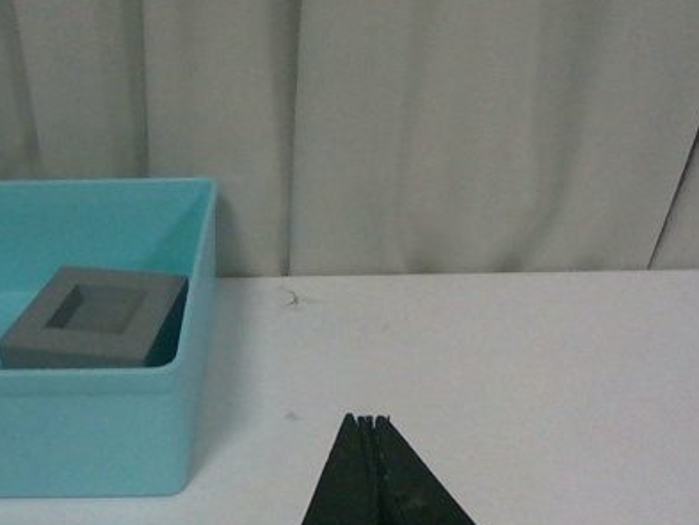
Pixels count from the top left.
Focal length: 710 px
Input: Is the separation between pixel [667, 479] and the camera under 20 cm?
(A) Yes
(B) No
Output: B
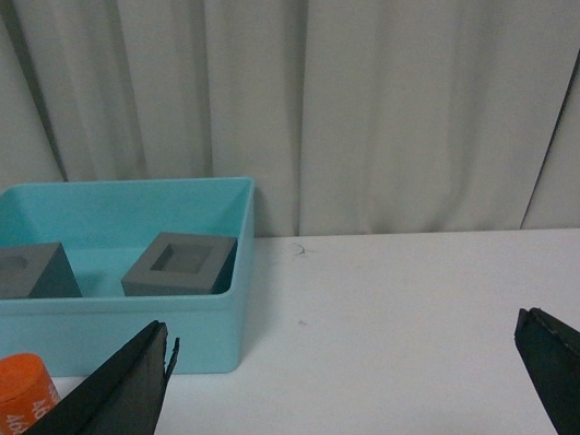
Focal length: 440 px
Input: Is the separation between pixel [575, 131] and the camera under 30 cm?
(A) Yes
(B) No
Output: B
